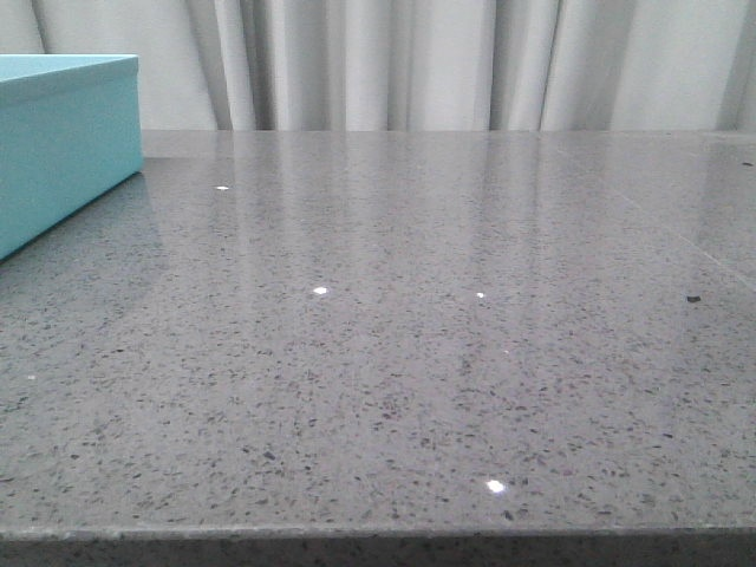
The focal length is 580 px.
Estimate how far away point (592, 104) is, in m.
0.773
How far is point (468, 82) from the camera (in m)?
0.724
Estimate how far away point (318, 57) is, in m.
0.784
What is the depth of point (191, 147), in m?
0.754
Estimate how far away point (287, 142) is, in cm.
76.9
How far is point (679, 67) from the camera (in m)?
0.751
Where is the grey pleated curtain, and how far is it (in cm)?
(208, 65), 78.8 cm
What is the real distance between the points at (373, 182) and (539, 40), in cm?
26.8
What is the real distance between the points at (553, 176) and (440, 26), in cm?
24.2
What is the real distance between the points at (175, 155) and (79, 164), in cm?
34.7
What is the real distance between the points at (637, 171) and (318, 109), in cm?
45.5
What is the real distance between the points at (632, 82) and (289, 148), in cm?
47.1
